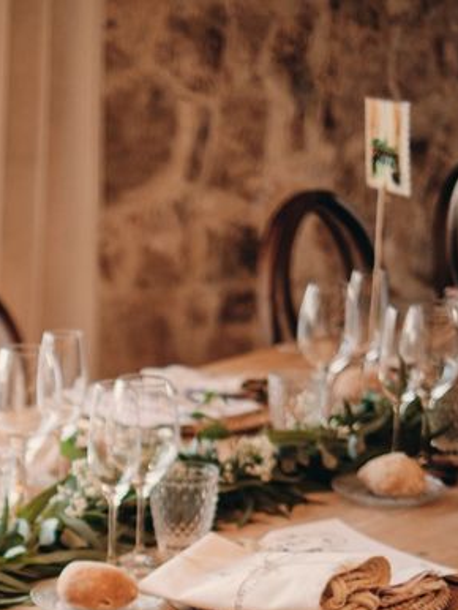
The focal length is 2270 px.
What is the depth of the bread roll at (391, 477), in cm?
259.5
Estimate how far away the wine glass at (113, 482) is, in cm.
229.1
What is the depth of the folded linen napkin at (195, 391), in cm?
311.5
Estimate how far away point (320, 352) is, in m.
2.918
